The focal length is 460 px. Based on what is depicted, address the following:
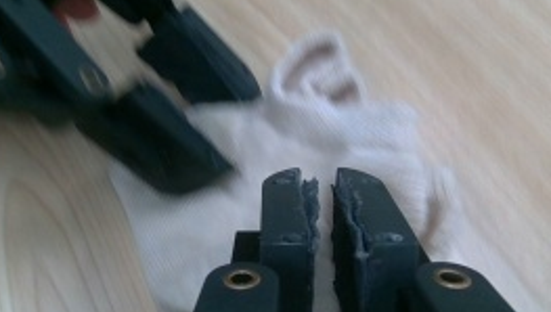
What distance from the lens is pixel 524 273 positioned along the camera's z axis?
12.8cm

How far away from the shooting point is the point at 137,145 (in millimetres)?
124

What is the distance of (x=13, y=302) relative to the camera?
14.6 centimetres

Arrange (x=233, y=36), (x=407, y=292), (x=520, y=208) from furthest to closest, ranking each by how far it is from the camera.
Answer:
(x=233, y=36) → (x=520, y=208) → (x=407, y=292)

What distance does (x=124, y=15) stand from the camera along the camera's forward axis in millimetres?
155

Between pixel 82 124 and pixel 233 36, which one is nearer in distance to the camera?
pixel 82 124

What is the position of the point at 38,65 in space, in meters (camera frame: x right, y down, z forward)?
(-0.054, -0.020, 0.105)

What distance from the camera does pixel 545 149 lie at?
146 mm

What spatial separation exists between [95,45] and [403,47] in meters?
0.13

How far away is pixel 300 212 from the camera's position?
7.9 centimetres

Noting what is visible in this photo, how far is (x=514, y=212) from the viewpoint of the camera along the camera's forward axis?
137mm

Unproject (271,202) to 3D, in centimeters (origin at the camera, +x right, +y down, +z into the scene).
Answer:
(-0.1, 0.8, 8.2)

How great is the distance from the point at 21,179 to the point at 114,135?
0.07 meters

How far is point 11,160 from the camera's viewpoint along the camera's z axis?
17.6 cm

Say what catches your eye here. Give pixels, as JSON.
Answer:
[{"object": "sock", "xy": [363, 126]}]

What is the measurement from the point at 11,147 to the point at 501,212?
0.18 meters

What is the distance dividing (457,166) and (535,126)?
0.101 feet

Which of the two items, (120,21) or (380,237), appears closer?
(380,237)
